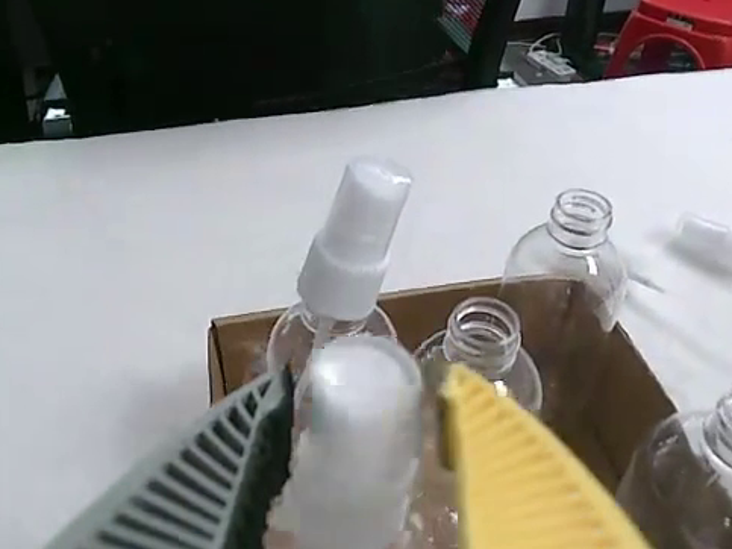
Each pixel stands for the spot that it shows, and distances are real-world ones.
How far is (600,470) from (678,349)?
8.9cm

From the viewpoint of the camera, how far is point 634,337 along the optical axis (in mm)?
337

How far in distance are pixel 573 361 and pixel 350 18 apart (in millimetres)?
426

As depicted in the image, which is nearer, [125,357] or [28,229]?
[125,357]

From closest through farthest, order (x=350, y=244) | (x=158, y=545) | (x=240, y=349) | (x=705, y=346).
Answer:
1. (x=158, y=545)
2. (x=350, y=244)
3. (x=240, y=349)
4. (x=705, y=346)

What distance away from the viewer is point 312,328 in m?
0.199

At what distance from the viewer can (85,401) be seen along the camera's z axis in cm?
30.3

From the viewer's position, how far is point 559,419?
28.0cm

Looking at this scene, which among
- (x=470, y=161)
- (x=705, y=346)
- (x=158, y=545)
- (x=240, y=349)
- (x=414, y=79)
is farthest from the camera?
(x=414, y=79)

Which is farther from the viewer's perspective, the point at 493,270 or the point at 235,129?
the point at 235,129

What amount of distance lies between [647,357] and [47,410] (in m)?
0.273

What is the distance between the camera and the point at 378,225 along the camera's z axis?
0.180 m

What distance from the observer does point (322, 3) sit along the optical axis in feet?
1.853

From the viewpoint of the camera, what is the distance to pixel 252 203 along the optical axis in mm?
410

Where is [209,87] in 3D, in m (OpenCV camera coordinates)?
(-0.140, -0.167, 0.602)

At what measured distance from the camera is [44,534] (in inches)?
10.19

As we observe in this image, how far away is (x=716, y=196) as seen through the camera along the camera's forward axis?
1.384ft

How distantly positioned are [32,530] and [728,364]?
12.02 inches

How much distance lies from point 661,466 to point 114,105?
563 mm

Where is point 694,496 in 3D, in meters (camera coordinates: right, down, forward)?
(0.083, 0.056, 0.178)

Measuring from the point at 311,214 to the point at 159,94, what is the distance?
0.911 ft

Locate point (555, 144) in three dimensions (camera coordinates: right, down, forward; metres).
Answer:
(0.128, -0.088, 0.462)

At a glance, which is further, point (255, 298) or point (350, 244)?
point (255, 298)
